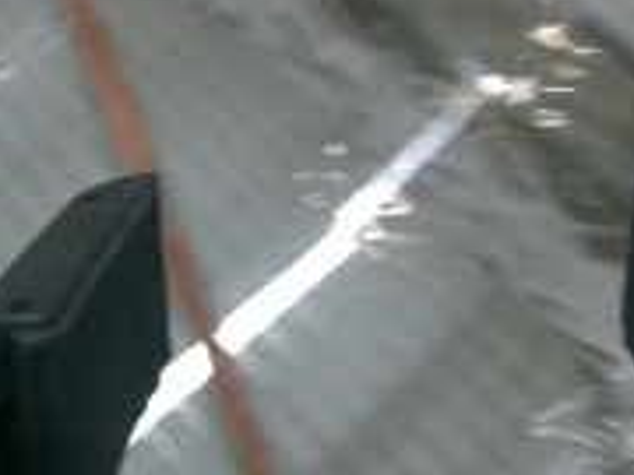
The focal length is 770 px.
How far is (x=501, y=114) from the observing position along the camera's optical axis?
0.603 ft

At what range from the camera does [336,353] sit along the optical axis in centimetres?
21.9

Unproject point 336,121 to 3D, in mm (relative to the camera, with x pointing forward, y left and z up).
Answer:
(236, -6, 36)

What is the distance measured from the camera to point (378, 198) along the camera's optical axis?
236 millimetres

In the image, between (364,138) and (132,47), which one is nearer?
(364,138)

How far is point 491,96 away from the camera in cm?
18.3

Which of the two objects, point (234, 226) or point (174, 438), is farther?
point (234, 226)

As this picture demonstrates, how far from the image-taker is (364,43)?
193mm

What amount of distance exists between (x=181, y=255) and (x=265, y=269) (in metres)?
0.025

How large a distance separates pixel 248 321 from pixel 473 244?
0.070 metres

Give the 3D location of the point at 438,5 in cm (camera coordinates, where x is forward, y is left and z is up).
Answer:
(19.2, -3.1, 6.0)

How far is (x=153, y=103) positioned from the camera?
0.807ft

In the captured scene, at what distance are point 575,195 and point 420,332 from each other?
63mm

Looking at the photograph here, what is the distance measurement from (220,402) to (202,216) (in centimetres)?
5.6

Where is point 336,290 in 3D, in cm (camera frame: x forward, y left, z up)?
(22.6, -0.6, -1.5)

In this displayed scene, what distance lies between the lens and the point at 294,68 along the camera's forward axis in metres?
0.233

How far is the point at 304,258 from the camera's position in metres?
0.229

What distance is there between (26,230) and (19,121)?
0.038 metres

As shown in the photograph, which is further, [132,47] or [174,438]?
[132,47]

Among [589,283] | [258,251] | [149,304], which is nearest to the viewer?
[149,304]

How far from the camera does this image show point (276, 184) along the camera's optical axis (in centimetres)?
23.7

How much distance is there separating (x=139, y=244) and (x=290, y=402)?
0.135 m

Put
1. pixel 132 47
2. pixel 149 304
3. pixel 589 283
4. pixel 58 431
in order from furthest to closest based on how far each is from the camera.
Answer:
pixel 132 47 → pixel 589 283 → pixel 149 304 → pixel 58 431
